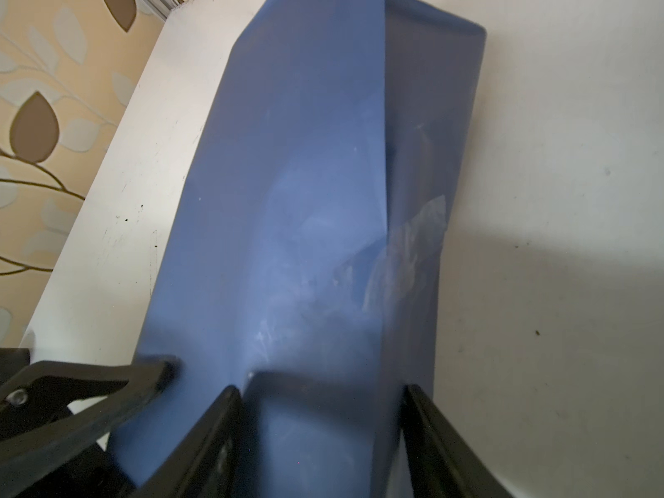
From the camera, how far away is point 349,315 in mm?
82

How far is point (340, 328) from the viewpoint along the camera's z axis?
82mm

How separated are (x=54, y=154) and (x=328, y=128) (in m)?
0.650

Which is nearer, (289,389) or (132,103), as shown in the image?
(289,389)

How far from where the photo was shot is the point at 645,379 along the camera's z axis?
103mm

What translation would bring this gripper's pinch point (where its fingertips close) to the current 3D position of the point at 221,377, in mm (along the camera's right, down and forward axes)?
(-36, -5, 5)

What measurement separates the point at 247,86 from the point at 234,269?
0.304ft

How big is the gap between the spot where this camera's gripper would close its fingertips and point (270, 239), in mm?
54

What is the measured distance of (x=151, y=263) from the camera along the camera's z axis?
11.68 inches

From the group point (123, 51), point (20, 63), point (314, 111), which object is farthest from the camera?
point (123, 51)

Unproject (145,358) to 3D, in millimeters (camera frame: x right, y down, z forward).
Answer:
(-90, 49, 132)

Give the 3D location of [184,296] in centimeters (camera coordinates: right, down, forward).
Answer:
(-6.7, 2.0, 12.5)

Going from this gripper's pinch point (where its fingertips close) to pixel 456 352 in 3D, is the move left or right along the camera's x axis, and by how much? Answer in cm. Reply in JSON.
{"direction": "right", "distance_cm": 6.2}

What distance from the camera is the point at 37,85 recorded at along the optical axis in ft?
1.490

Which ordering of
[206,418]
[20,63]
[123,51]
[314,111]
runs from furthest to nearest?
[123,51] > [20,63] > [314,111] > [206,418]

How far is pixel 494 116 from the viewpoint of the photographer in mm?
154

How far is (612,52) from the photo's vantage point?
134 mm

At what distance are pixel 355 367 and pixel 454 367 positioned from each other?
7.6 cm

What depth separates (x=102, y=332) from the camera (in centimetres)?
31.1

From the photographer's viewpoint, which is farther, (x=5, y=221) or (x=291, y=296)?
(x=5, y=221)

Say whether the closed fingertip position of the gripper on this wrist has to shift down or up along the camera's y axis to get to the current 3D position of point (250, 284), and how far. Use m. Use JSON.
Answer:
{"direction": "up", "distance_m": 0.037}

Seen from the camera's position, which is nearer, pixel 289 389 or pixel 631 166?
pixel 289 389

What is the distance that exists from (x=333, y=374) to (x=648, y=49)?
189 mm

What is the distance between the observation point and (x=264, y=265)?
0.315ft

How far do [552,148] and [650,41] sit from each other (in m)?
0.058

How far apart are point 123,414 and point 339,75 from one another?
15.2cm

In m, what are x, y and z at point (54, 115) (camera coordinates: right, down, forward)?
(-0.499, -0.225, 0.477)
